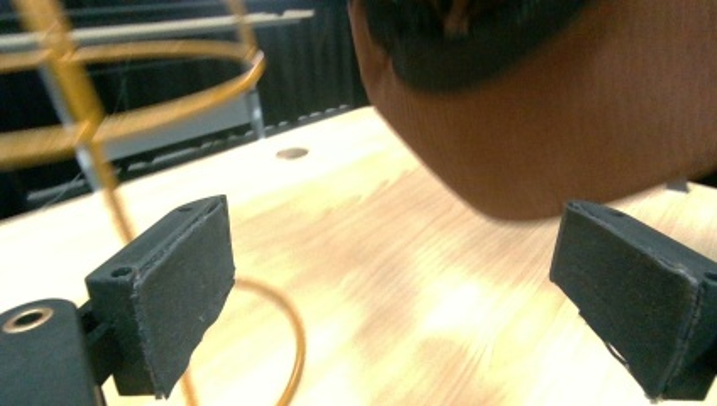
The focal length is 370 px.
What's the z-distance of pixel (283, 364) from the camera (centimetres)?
23.7 centimetres

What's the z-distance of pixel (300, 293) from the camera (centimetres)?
29.4 centimetres

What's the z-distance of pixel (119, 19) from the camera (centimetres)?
124.9 centimetres

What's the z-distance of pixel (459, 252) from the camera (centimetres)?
32.9 centimetres

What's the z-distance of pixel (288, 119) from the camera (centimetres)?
248.7 centimetres

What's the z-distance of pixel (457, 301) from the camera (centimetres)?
27.8 centimetres

